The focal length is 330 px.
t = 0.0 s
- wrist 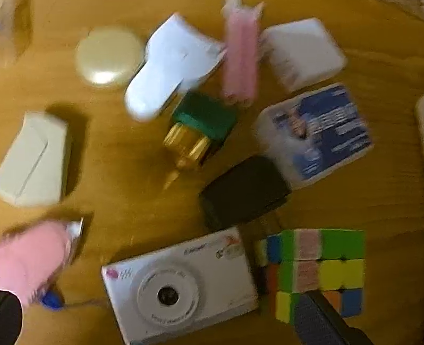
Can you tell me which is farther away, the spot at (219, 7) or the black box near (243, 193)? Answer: The spot at (219, 7)
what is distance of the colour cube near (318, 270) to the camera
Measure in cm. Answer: 17.7 cm
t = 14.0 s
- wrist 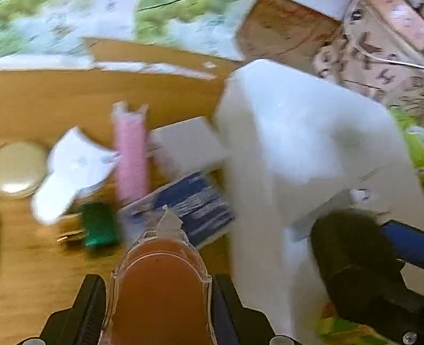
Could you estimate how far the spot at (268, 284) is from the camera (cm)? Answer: 21.7 cm
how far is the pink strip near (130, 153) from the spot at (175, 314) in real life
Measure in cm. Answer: 19.8 cm
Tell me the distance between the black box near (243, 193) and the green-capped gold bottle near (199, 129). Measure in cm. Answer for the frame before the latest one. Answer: 5.0 cm
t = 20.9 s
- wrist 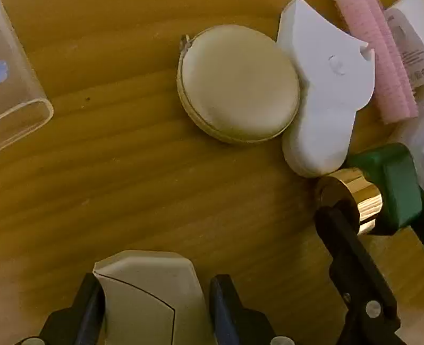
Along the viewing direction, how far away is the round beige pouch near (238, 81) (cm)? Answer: 12.9 cm
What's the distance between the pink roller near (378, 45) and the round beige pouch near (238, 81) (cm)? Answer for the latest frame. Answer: 9.7 cm
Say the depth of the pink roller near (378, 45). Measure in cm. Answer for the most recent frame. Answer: 15.9 cm
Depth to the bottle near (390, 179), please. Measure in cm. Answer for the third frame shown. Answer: 12.6 cm
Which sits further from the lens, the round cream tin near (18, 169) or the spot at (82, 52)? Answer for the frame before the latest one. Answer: The spot at (82, 52)
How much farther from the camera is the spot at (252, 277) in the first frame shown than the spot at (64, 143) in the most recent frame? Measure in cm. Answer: 10.3 cm
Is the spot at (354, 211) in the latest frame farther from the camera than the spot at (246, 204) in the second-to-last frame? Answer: No
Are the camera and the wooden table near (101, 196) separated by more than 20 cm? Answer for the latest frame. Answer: No
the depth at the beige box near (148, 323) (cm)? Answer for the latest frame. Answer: 9.7 cm
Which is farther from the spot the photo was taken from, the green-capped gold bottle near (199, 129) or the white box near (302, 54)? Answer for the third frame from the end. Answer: The white box
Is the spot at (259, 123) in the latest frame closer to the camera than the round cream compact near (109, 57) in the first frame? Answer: Yes
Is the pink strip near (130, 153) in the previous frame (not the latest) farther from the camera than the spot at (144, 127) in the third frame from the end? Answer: Yes
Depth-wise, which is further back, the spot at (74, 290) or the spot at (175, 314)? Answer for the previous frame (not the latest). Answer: The spot at (74, 290)
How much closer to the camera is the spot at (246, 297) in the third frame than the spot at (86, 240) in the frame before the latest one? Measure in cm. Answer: 7.8 cm
